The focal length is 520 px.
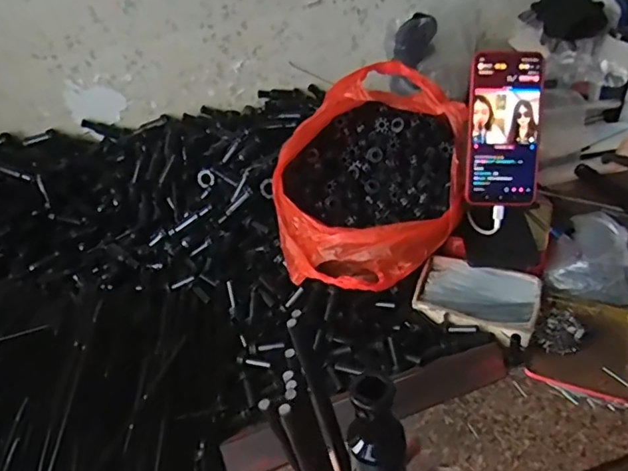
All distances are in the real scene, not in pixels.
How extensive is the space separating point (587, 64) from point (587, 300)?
459 millimetres

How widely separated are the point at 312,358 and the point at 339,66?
52.7 cm

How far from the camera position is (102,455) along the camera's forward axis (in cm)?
43.9

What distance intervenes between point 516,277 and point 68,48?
2.225 ft

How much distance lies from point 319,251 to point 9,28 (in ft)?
1.741

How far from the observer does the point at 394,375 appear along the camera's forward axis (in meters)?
0.528

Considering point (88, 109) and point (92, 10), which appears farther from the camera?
point (88, 109)

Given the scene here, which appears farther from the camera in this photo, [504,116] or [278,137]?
[278,137]

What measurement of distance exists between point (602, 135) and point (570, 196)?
216 millimetres

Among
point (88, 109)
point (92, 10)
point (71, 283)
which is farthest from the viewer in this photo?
point (88, 109)

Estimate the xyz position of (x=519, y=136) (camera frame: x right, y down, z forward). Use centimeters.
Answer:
(22.3, -10.8, 55.9)

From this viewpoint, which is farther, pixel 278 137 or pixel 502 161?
pixel 278 137

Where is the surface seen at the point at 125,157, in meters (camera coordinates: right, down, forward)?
(-0.286, -0.118, 0.798)

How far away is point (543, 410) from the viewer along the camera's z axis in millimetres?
486

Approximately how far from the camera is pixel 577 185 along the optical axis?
0.748 metres

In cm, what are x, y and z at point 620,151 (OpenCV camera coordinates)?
(47.8, -13.2, 79.7)

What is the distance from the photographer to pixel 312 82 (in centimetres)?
87.1

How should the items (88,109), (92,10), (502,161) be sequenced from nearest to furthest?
(502,161) → (92,10) → (88,109)

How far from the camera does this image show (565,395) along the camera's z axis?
0.495 meters

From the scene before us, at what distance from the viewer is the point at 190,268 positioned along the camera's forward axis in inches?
24.56

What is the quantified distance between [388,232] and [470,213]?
118 millimetres

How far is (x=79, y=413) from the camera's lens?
46.2 cm

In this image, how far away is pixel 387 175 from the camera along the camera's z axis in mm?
639
